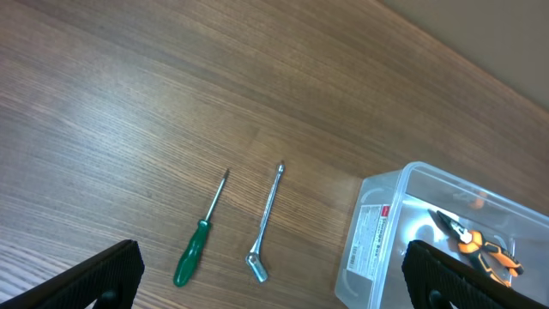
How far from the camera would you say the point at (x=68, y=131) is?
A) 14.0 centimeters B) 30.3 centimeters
B
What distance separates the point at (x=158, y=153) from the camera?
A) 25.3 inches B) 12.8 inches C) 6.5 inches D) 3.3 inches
B
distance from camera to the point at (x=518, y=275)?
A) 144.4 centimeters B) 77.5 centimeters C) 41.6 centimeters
C
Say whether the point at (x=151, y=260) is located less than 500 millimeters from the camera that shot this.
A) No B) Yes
B
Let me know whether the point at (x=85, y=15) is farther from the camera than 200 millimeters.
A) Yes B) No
A
